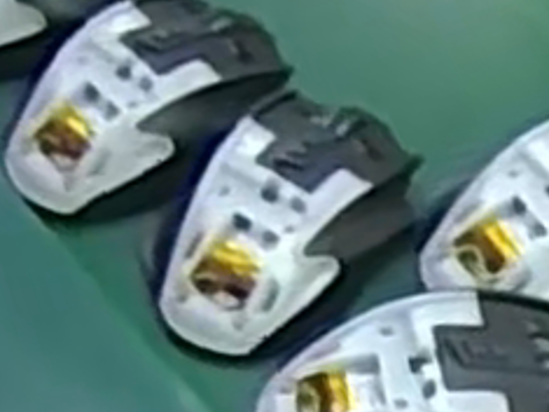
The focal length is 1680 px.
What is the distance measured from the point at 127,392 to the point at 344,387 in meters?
0.078

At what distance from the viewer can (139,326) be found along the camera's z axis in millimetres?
600

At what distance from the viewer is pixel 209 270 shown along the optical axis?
594 millimetres

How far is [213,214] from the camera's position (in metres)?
0.596

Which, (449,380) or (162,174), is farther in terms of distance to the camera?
(162,174)

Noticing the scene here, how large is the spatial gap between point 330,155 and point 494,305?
85 millimetres

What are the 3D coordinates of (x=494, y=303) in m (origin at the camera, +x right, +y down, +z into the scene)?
(0.075, 0.033, 0.573)

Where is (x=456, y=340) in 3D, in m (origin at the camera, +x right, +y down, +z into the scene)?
(0.061, 0.045, 0.556)

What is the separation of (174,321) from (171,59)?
10.6 cm

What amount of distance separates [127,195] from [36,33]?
83 millimetres

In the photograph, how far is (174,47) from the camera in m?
0.643

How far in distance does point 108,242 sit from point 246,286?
61 millimetres

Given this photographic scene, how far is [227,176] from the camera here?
602 millimetres

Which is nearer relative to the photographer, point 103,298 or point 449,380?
point 449,380

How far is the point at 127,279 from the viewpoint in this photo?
612mm

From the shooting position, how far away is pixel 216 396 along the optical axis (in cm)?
58.4

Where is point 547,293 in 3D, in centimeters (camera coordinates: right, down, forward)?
(9.8, 3.1, 59.6)

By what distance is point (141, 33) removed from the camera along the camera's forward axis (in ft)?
2.101

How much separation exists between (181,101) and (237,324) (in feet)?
0.297

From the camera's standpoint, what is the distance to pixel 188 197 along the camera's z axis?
2.004ft
